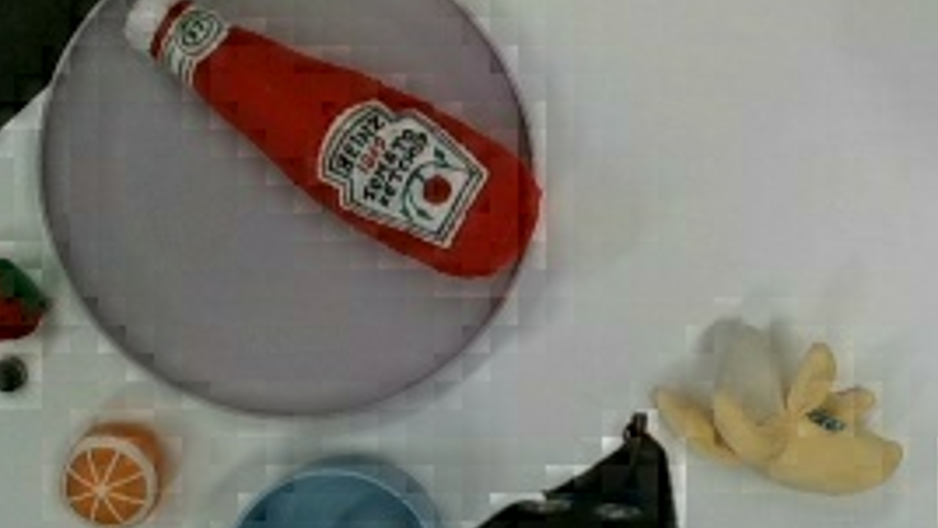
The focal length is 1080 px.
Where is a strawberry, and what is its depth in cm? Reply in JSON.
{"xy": [1, 305], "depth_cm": 54.8}
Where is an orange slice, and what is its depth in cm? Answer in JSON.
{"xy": [110, 473], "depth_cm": 55.6}
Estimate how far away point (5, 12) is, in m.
1.238
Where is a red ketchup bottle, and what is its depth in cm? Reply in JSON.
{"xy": [425, 183], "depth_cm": 51.7}
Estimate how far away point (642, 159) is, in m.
0.573
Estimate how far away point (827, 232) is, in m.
0.571
